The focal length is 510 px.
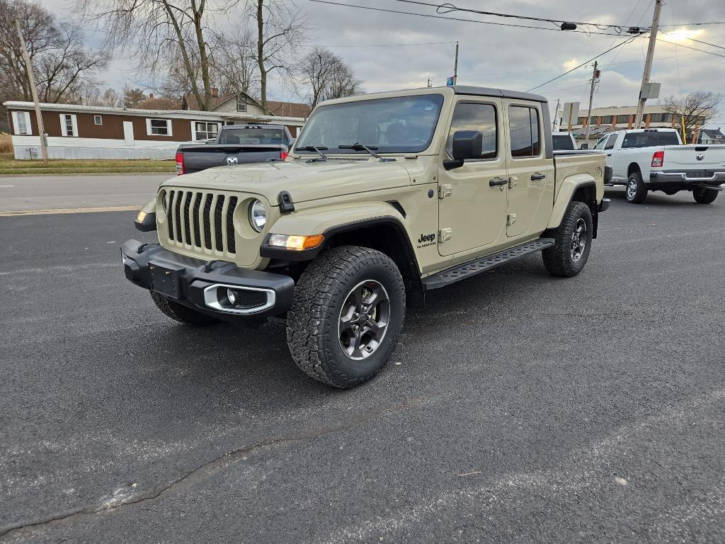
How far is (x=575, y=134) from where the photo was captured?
50.7m

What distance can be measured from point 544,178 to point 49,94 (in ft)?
202

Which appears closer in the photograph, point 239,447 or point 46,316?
point 239,447

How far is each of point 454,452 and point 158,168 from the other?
86.1 ft

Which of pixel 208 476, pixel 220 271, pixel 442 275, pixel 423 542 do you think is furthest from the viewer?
pixel 442 275

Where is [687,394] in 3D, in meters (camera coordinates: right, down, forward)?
(2.06, 0.77, 3.21)

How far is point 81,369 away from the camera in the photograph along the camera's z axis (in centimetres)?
356

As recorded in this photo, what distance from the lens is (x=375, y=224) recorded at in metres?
3.28

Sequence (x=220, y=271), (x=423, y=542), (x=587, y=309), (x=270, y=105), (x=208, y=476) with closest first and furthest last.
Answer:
(x=423, y=542) → (x=208, y=476) → (x=220, y=271) → (x=587, y=309) → (x=270, y=105)

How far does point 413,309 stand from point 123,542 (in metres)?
3.22

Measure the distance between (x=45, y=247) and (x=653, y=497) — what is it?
25.4 feet

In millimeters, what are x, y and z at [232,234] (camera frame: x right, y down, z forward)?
(-787, -225, 3072)

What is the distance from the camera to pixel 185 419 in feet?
9.67

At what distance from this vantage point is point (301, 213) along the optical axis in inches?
117

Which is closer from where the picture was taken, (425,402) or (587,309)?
(425,402)

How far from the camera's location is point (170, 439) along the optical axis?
2750mm

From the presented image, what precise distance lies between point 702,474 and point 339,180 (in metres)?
2.48

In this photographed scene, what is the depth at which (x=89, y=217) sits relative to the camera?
31.9 ft

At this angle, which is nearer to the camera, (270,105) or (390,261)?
(390,261)

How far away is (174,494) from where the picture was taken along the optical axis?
2334mm

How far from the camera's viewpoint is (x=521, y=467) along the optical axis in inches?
98.7

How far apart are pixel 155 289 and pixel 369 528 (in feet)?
6.57

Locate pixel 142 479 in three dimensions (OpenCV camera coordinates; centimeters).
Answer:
(-105, 99, 243)
